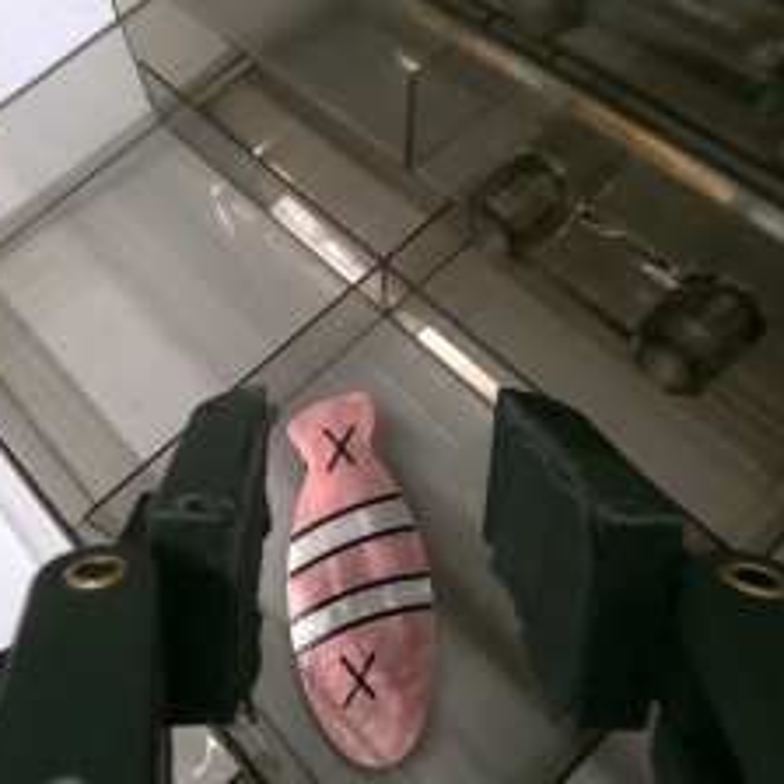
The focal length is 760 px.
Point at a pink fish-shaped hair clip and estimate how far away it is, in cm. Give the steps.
Position in the image: (358, 558)
Edges: (360, 393), (360, 764)
Apparent size = 764 - 393 = 371 px
Physical size ≈ 5.1 cm
Depth = focal length * physical size / apparent size = 760 * 5.1 / 371 = 10.4 cm
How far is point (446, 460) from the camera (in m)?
0.133
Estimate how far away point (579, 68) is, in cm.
7.7
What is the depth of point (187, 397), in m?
0.145
